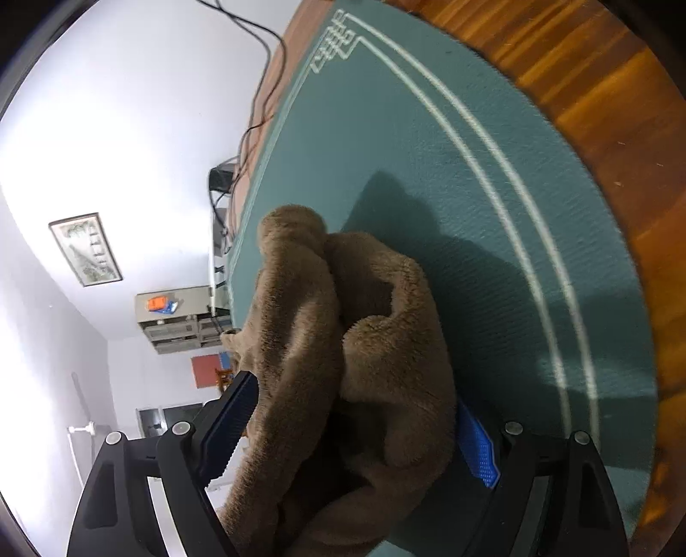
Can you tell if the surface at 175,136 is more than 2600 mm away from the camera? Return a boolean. False
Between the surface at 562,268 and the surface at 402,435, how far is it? About 89 mm.
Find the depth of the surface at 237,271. About 605 mm.
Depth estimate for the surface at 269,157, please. About 347 mm.
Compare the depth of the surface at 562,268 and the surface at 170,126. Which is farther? The surface at 170,126.
